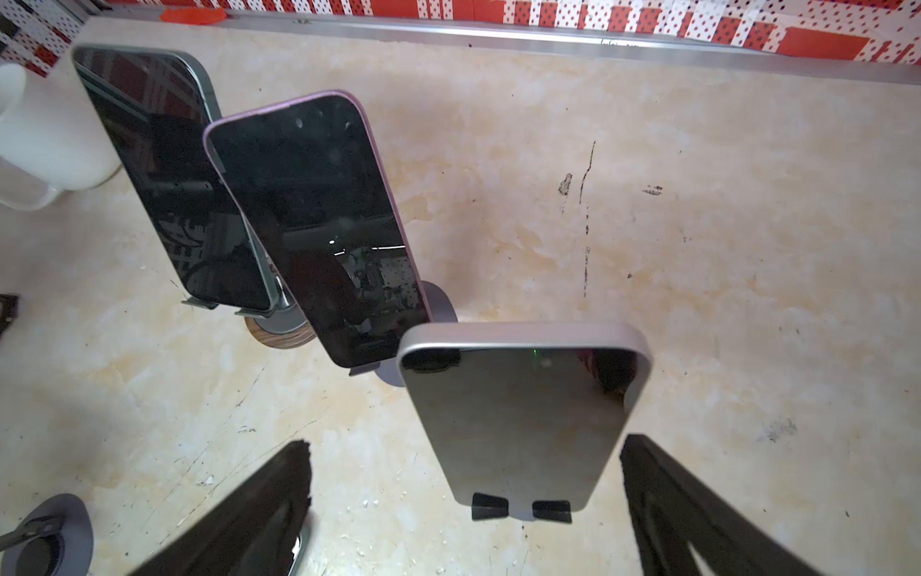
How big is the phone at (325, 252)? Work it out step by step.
Real size ≈ 14.6 cm
Opposite edges: (275, 104), (364, 364)
Apparent size = √((364 - 275)² + (364 - 104)²) = 275 px
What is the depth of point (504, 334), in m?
0.087
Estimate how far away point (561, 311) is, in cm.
27.1
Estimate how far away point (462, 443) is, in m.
0.129
